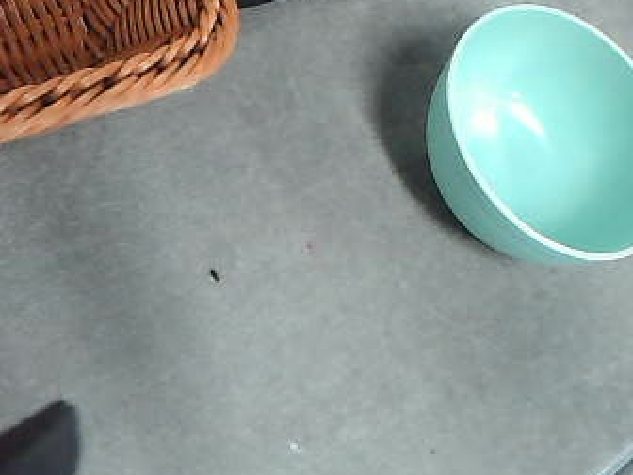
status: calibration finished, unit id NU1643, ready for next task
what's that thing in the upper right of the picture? a mint green bowl
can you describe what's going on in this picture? it's a view looking down at a grey surface that's mostly empty, with a few tiny specks on it. a brown woven basket is partly visible in the top left, and a shiny mint green bowl sits at the upper right. a dark blurry shape pokes in at the bottom left corner.
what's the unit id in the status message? NU1643
The bowl at x=560, y=134 further away than the spot at pixel x=185, y=97? Yes or no? yes
For my depth test, please say which of the spot at pixel x=615, y=264 and the spot at pixel x=68, y=114 is the farther object. the spot at pixel x=615, y=264
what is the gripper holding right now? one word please nothing
Is the spot at pixel x=336, y=40 more in the foreground than the spot at pixel x=392, y=443? Yes or no? no
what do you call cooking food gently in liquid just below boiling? simmering
